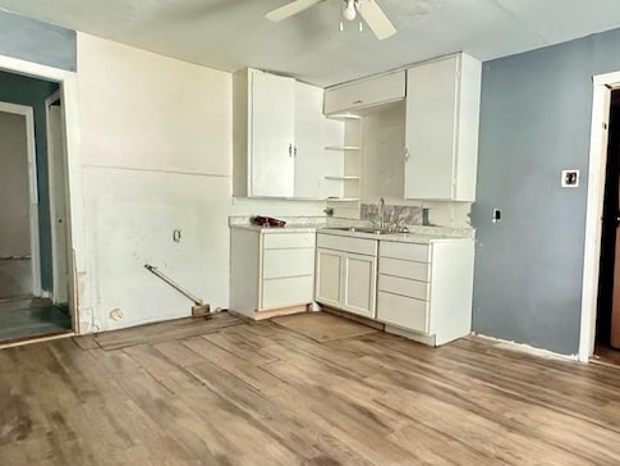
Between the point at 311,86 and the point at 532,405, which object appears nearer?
the point at 532,405

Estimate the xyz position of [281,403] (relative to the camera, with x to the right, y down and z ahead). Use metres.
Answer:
(-0.15, 0.98, 2.29)

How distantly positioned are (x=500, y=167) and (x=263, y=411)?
2.70m

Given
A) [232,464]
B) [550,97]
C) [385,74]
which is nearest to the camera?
[232,464]

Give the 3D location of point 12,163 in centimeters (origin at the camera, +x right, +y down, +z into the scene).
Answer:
(-520, -122, 761)

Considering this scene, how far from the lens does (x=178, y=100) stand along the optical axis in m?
4.00

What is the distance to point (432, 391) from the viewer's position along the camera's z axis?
242 cm

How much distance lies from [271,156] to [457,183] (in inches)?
76.2

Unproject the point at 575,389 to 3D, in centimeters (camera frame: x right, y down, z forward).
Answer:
(172, 101, 240)

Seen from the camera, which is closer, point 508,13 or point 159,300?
point 508,13

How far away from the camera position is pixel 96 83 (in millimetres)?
3582

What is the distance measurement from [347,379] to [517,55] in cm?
293

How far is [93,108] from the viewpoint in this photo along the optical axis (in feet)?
11.8

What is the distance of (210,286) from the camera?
432cm

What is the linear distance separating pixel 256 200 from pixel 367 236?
4.76ft

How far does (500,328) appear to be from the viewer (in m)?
3.32

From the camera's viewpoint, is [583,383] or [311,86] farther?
[311,86]

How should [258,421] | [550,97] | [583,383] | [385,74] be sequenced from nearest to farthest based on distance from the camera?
[258,421] < [583,383] < [550,97] < [385,74]

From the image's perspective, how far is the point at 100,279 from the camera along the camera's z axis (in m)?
3.65

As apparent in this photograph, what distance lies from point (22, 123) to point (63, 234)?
3.14 meters

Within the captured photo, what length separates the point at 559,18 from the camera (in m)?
2.59

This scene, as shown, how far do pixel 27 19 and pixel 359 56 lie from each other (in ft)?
8.43

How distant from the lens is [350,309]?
391cm
